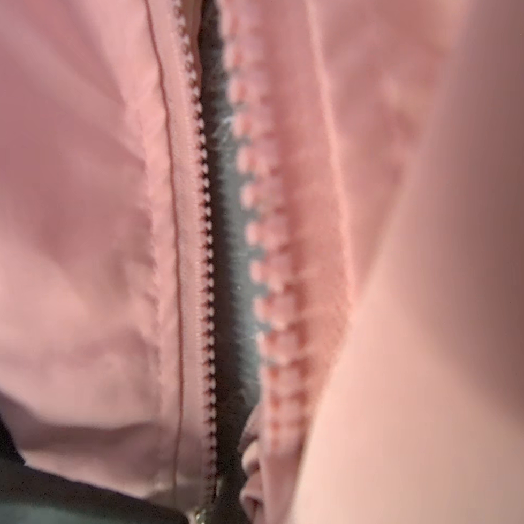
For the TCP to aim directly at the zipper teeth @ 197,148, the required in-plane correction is 1.0 cm to the left and 7.4 cm up.
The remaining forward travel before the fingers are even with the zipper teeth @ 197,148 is 1.9 cm.
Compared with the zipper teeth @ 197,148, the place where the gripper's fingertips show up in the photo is lower.
